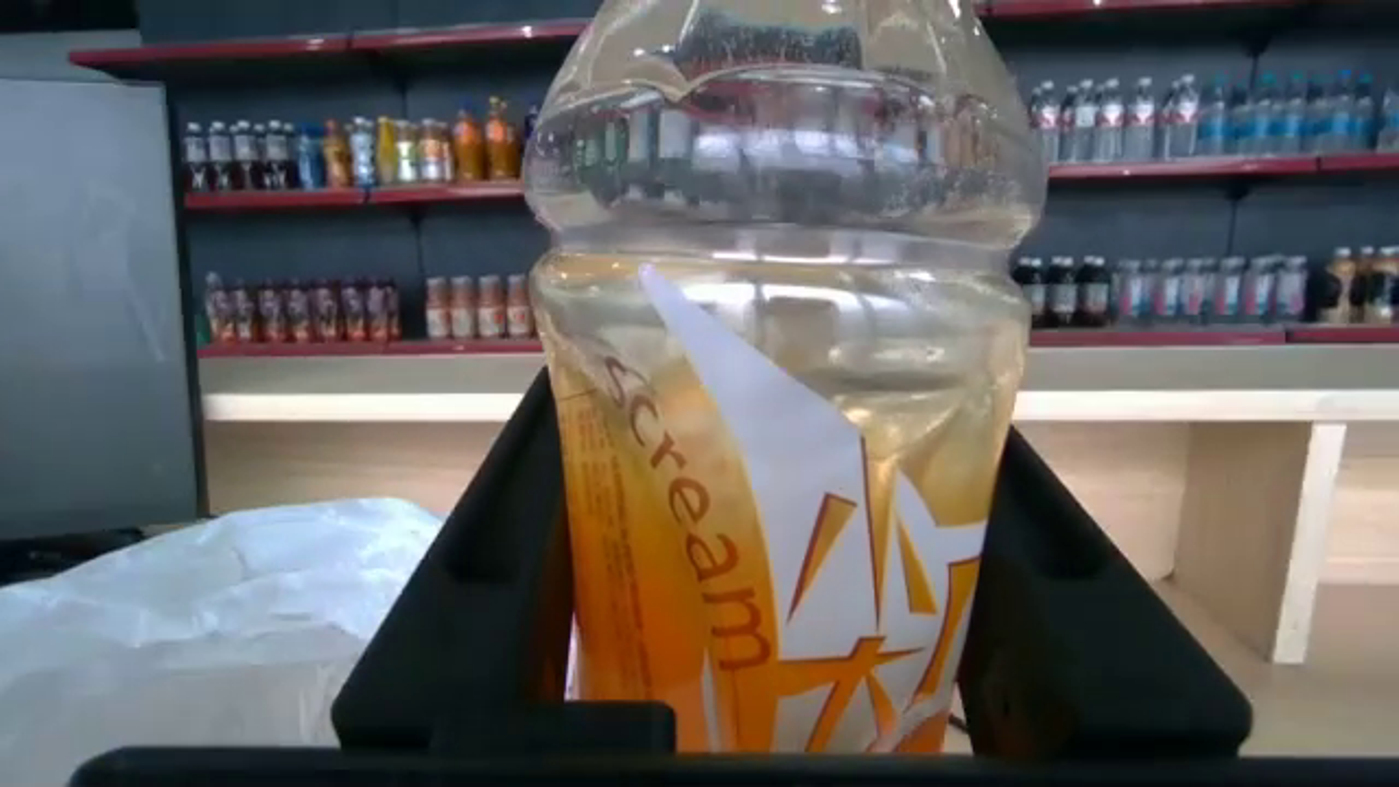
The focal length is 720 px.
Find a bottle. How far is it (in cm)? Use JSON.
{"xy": [1139, 138], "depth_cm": 166.5}
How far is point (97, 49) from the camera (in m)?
1.745
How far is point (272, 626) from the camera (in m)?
0.334
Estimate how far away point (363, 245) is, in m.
1.884
